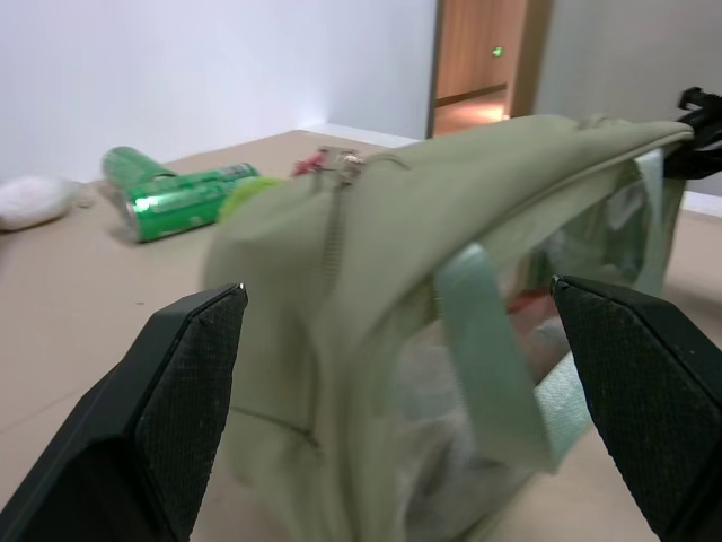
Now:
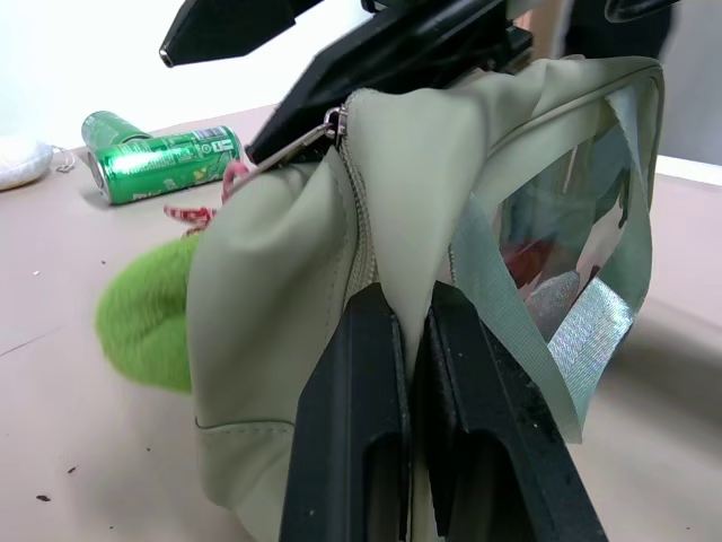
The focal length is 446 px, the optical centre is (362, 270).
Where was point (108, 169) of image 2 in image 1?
[136, 208]
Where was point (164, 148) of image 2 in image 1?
[190, 186]
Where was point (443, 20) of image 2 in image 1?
moved
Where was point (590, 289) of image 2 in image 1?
hidden
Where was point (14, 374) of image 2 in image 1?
hidden
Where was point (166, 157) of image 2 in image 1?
[192, 195]
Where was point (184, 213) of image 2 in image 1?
hidden
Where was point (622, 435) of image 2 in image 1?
hidden
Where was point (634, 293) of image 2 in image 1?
hidden
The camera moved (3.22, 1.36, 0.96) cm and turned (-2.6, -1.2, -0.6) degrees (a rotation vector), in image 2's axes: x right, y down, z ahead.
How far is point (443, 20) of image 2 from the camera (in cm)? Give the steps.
Match in image 1: it moved, so can't triangulate
Estimated depth ≈ 11.8 cm
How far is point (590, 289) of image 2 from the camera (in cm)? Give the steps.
Match in image 1: hidden, so can't triangulate
Estimated depth ≈ 20.6 cm
